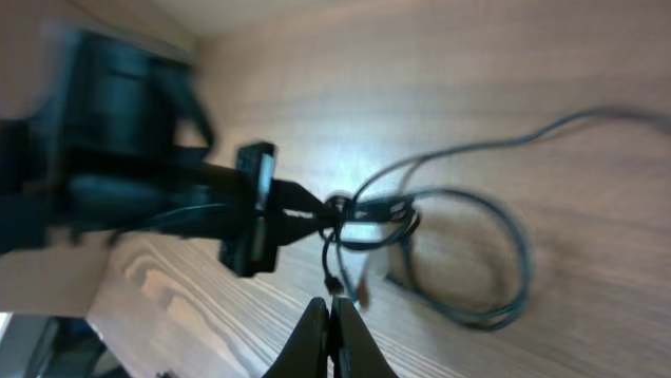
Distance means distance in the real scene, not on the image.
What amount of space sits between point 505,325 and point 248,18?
787mm

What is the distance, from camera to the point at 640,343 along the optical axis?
27.6 cm

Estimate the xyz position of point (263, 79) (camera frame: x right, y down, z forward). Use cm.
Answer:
(-14.9, -22.4, 70.0)

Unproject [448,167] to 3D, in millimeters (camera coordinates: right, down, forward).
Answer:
(137, -26, 415)

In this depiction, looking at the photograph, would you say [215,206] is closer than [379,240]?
Yes

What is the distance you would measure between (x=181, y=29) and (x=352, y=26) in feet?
1.844

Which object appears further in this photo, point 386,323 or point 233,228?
point 386,323

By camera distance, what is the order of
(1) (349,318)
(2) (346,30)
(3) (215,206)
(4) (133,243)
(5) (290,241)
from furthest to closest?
(4) (133,243) > (2) (346,30) > (5) (290,241) > (3) (215,206) > (1) (349,318)

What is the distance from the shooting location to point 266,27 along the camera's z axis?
75.4 cm

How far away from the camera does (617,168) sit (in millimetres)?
319

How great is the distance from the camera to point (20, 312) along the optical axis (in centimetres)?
73.8

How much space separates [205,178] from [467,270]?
11.12 inches

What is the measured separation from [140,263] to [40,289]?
236 mm

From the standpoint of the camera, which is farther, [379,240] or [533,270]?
[379,240]

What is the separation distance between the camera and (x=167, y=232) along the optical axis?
0.228 m

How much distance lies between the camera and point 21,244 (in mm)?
176

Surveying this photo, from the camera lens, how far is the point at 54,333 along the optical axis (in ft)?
6.158

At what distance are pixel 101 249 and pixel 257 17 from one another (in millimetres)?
680

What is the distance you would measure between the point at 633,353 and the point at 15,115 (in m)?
1.028

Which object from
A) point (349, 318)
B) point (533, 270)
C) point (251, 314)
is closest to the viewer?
point (349, 318)

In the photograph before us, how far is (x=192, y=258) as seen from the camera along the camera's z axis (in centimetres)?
65.3

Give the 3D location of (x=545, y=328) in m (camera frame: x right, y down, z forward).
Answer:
(0.193, 0.128, 0.313)

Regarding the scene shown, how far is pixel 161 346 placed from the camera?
0.627 metres
